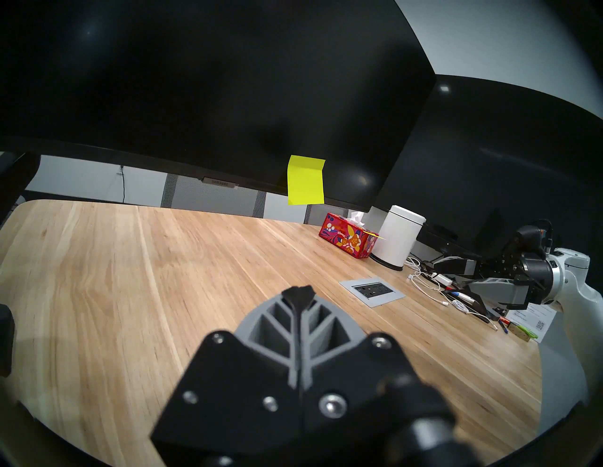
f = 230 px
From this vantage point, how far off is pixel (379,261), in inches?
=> 40.8 in
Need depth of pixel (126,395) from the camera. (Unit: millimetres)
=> 190 mm
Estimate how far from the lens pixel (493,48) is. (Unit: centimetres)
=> 107.0 cm
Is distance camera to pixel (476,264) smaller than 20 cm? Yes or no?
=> No
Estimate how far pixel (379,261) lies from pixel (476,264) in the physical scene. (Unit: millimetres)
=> 706 mm
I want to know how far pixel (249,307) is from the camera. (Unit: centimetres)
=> 41.2 cm
